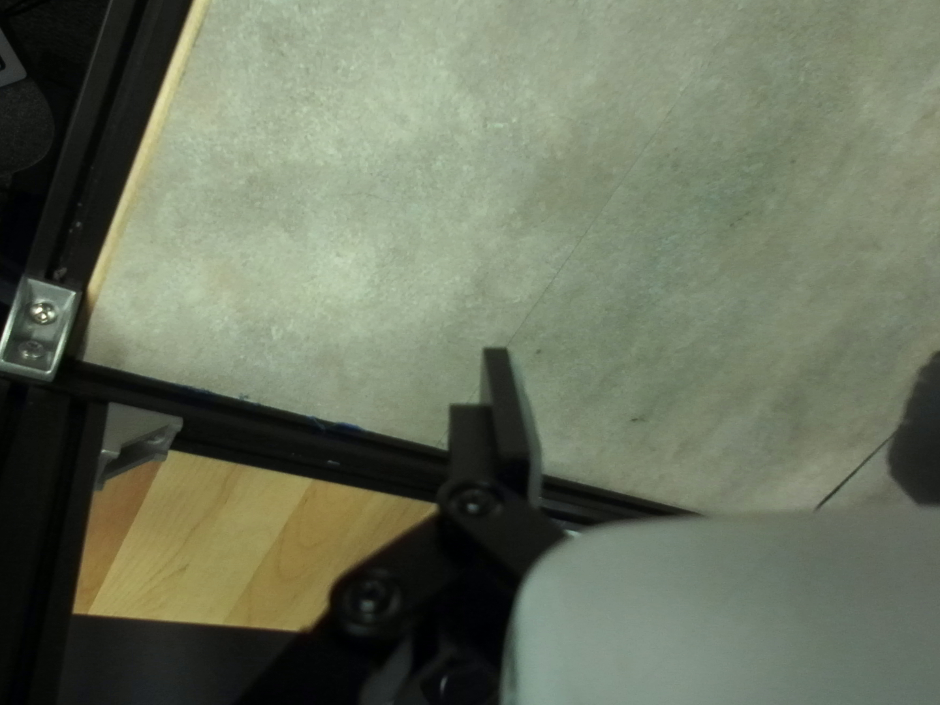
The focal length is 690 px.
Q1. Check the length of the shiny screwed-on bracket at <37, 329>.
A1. About 0.034 metres

